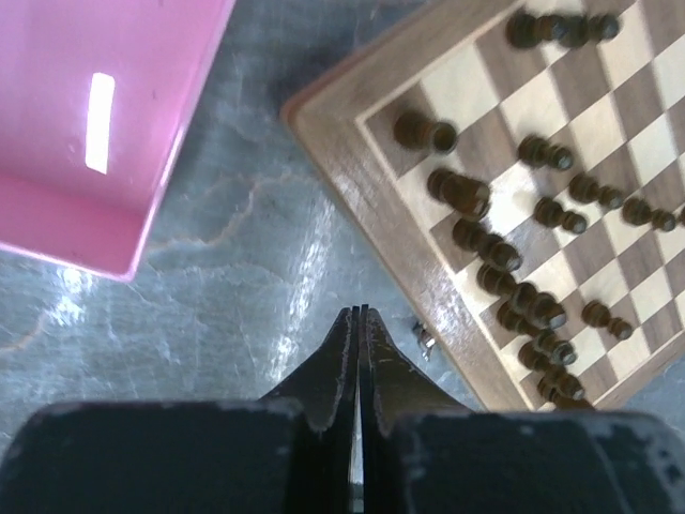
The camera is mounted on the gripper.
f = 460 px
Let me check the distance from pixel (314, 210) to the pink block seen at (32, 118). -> ~11.8 cm
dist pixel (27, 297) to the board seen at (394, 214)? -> ~16.4 cm
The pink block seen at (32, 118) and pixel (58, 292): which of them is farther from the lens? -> pixel (58, 292)
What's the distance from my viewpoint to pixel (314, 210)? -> ~22.9 cm
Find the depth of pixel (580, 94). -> ~22.1 cm
